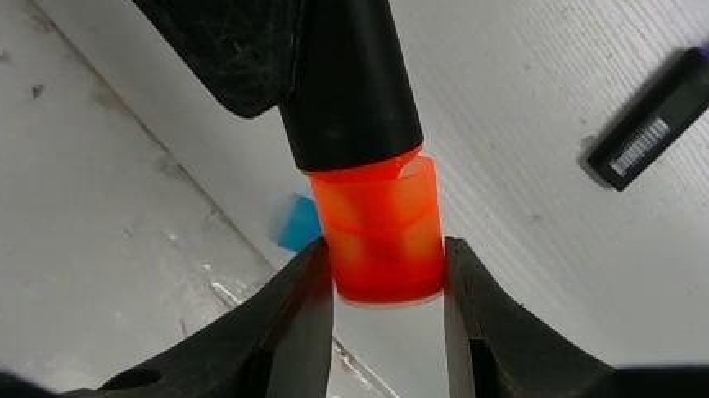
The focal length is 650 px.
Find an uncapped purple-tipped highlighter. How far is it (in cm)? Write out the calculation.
Position in the image: (668, 110)
Opposite edges: (652, 80), (694, 121)
Size in pixels = sqrt((694 - 652)**2 + (121 - 80)**2) = 59 px
Physical size ~ 2.8 cm
Distance = focal length * physical size / size in pixels = 650 * 2.8 / 59 = 30.8 cm
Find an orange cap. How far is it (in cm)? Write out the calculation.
Position in the image: (379, 223)
Opposite edges: (330, 245), (440, 219)
Size in pixels = sqrt((440 - 330)**2 + (245 - 219)**2) = 113 px
Physical size ~ 2.4 cm
Distance = focal length * physical size / size in pixels = 650 * 2.4 / 113 = 13.8 cm
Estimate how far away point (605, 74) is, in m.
0.315
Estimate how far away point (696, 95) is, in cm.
30.5
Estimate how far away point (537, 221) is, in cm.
32.4
